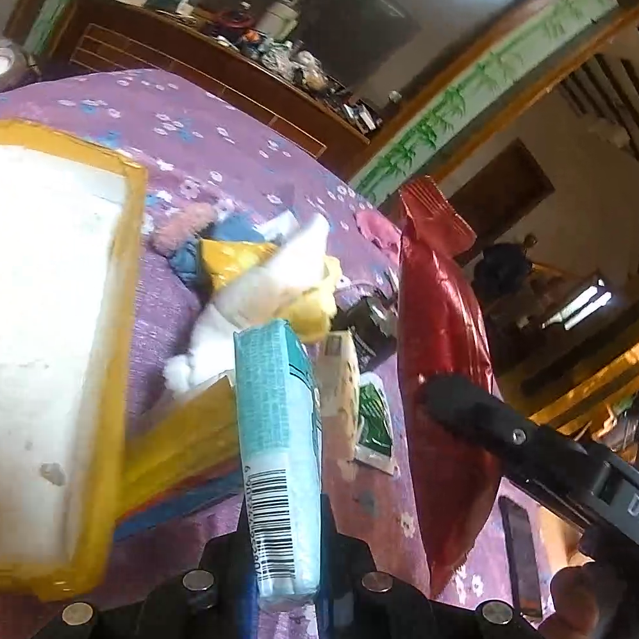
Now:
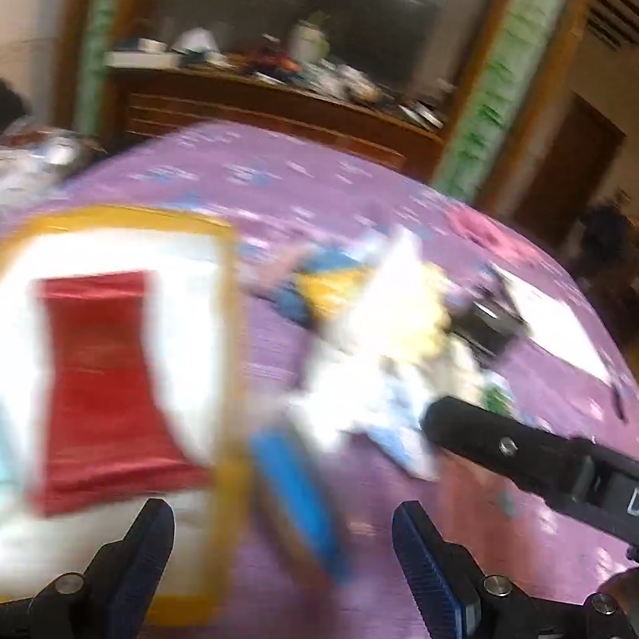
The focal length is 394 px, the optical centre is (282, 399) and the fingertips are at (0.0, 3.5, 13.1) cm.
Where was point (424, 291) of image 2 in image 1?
[323, 281]
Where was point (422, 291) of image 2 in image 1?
[320, 280]
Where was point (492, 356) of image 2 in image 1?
[373, 356]
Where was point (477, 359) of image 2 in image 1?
[359, 357]
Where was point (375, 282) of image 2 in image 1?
[275, 261]
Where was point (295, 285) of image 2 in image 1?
[195, 247]
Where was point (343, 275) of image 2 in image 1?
[245, 248]
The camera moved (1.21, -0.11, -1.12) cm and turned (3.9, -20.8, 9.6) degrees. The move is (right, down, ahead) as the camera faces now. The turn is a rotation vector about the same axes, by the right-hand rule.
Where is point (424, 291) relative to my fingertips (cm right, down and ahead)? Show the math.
Match in image 1: (323, 281)
Lens distortion: too large to triangulate
Depth by eye: about 28.5 cm
Right of the camera: about 11.1 cm
Down from the camera: about -8.4 cm
From the fingertips = (right, down, depth) - fingertips = (11.1, -8.4, 28.5) - (0.0, 3.5, 13.1) = (11.1, -11.9, 15.4) cm
Is that point where the fingertips would close? no
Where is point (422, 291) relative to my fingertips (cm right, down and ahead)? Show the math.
Match in image 1: (320, 280)
Lens distortion: too large to triangulate
Depth by eye: about 28.1 cm
Right of the camera: about 10.7 cm
Down from the camera: about -8.3 cm
From the fingertips = (right, down, depth) - fingertips = (10.7, -8.3, 28.1) - (0.0, 3.5, 13.1) = (10.7, -11.8, 15.0) cm
Is that point where the fingertips would close? no
